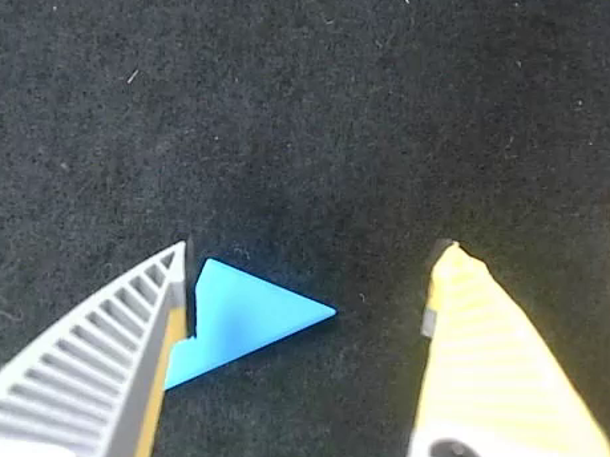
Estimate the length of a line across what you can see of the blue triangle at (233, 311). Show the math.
Physical span ≈ 2.5 cm
Endpoints: (210, 259), (251, 351)
Apparent span = √((251 − 210)² + (351 − 259)²) = 101 px
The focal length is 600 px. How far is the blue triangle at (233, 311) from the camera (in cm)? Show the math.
Distance from the camera = focal length × physical span ÷ apparent span = 600 × 2.5 ÷ 101 = 14.9 cm
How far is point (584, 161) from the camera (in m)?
0.163
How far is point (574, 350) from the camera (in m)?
0.159
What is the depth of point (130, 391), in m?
0.090
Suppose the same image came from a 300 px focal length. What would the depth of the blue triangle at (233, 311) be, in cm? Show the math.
Distance from the camera = focal length × physical span ÷ apparent span = 300 × 2.5 ÷ 101 = 7.4 cm
